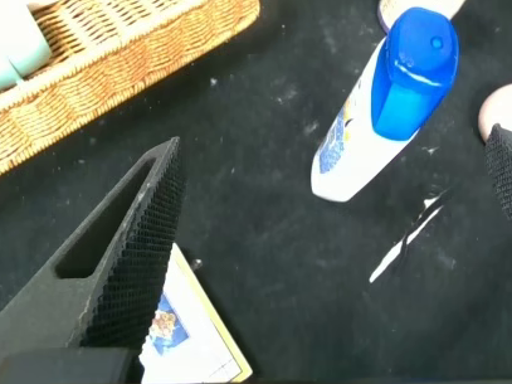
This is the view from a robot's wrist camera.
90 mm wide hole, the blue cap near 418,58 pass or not Yes.
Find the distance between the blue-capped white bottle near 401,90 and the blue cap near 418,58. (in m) 0.015 m.
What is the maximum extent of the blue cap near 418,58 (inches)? 2.4 in.
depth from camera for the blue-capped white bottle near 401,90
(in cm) 17.7 cm.
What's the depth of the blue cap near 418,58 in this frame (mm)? 175 mm.
